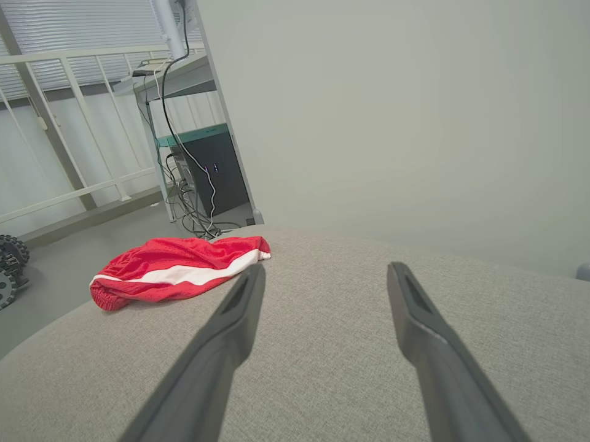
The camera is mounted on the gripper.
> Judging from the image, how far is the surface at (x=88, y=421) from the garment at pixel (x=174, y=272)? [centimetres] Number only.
19.6
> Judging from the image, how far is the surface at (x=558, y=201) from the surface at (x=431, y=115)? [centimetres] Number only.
27.5
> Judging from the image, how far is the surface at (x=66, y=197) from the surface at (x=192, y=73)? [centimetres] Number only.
138.8
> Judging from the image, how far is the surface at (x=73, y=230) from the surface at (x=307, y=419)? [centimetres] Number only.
221.4
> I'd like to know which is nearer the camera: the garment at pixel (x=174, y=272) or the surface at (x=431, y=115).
garment at pixel (x=174, y=272)
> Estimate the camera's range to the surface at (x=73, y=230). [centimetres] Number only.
195.8
